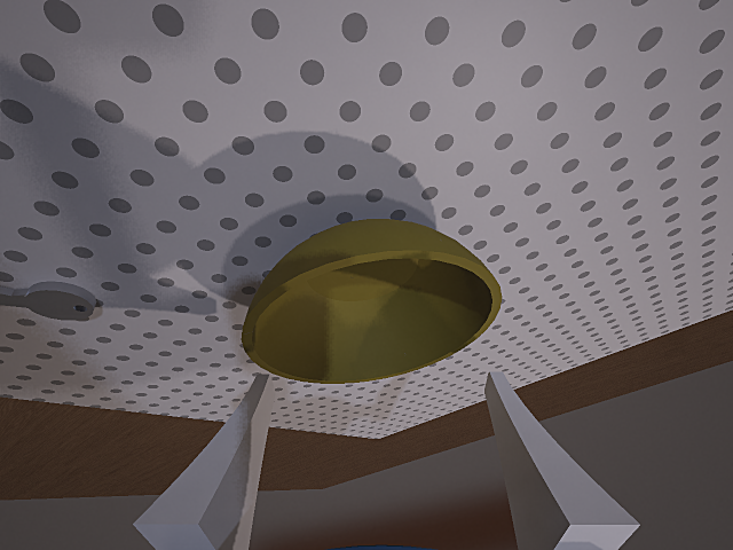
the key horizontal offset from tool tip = Left: 110 mm
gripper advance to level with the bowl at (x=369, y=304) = 29 mm
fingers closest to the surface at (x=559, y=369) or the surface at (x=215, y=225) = The surface at (x=215, y=225)
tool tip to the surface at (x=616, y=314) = 168 mm
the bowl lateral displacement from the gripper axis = Left: 4 mm
